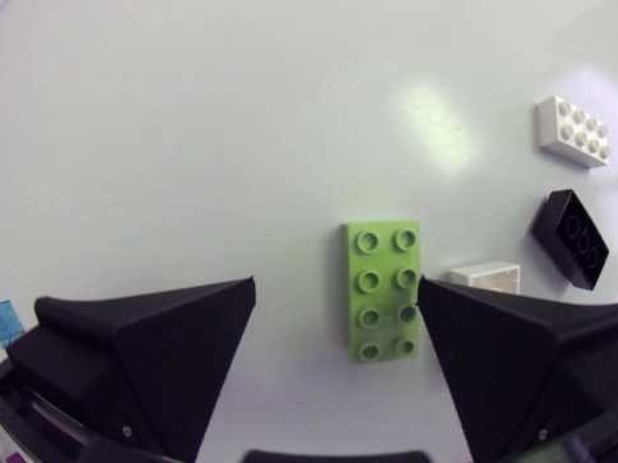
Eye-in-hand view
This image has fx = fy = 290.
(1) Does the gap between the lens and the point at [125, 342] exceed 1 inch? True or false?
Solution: True.
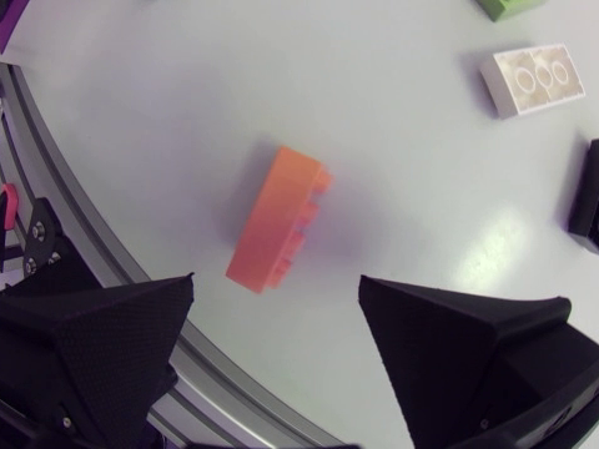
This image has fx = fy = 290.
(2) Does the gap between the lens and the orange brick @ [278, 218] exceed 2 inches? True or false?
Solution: True.
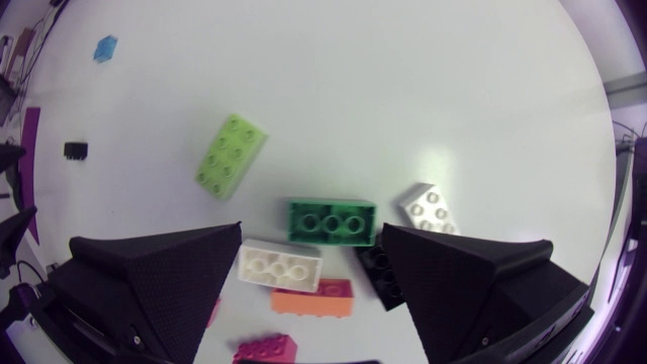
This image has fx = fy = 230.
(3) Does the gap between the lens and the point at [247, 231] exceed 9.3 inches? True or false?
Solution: False.
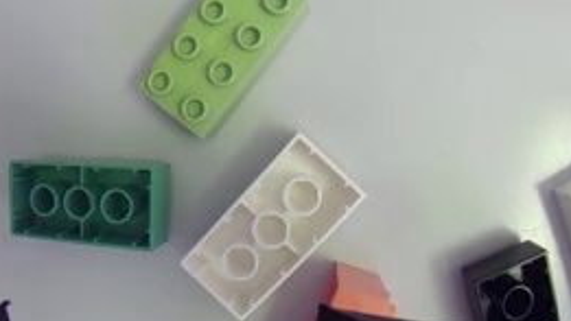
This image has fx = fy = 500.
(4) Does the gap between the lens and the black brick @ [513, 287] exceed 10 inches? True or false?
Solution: False.
